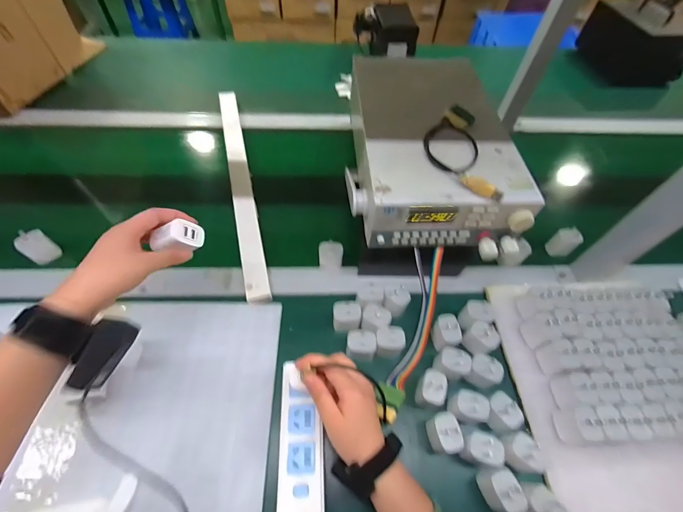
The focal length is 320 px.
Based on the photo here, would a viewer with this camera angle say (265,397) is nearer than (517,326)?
Yes

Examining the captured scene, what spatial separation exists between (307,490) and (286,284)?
0.297 m

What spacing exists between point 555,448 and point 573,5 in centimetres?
74.8

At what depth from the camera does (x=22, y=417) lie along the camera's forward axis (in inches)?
11.16

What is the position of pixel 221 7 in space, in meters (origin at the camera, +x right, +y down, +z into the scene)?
(-0.687, -1.417, 1.846)

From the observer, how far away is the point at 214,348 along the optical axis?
0.482 m

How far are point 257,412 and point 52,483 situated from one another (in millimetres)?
243

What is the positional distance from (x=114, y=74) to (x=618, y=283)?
1322mm

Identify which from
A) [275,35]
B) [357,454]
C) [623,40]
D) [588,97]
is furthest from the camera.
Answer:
[275,35]

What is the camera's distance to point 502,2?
1.680 metres

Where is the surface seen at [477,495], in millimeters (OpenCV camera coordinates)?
(171, 302, 408)

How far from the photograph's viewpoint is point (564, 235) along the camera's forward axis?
0.585 metres

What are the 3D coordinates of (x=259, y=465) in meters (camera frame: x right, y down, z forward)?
(-0.103, 0.266, 0.409)

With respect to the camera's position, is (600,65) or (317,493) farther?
(600,65)

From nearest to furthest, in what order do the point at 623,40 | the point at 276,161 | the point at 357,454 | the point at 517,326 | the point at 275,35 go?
the point at 357,454, the point at 517,326, the point at 276,161, the point at 623,40, the point at 275,35

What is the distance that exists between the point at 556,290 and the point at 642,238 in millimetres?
135

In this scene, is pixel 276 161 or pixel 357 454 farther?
pixel 276 161

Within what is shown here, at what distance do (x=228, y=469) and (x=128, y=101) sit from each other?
3.414ft

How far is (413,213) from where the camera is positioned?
41.0cm

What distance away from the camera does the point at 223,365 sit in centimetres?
47.2

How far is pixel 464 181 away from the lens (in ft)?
1.301

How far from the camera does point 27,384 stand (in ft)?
0.926

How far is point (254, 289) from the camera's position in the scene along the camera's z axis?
52.2 cm
